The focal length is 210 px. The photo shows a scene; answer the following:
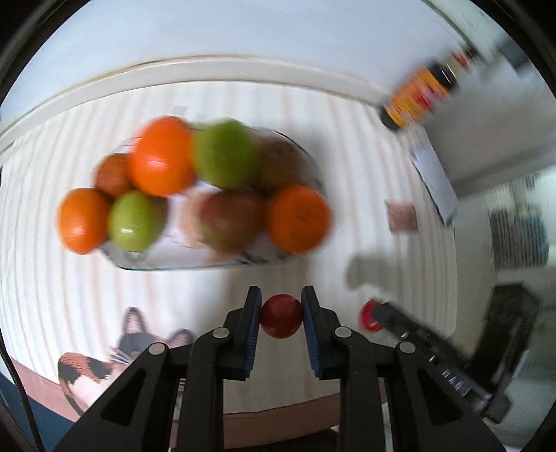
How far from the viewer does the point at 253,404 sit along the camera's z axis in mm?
214

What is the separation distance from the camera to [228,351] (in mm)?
66

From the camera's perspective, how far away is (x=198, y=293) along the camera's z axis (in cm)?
22.3

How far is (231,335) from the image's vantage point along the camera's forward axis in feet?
0.239

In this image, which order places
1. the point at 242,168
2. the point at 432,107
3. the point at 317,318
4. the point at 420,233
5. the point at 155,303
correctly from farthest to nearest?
the point at 420,233 → the point at 432,107 → the point at 155,303 → the point at 242,168 → the point at 317,318

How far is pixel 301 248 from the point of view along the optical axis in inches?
7.39

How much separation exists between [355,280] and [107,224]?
0.301 m

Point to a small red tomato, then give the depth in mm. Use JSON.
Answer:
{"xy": [280, 315], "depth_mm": 106}

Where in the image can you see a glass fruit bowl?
[195,265]

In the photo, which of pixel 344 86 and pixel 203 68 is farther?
pixel 344 86

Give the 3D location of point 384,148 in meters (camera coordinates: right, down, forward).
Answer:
(0.189, -0.157, 0.326)

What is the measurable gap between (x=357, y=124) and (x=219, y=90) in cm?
23.7

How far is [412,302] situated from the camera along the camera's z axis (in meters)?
0.296

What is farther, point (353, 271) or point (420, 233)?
point (420, 233)

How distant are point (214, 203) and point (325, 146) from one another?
0.197 meters

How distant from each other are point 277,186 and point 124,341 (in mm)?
261

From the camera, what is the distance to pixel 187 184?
17.7cm

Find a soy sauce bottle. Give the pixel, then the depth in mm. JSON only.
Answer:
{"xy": [417, 93], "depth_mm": 231}

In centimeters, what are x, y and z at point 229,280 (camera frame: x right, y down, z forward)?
(-5.6, 5.0, 23.4)

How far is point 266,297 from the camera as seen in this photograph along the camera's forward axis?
241 millimetres
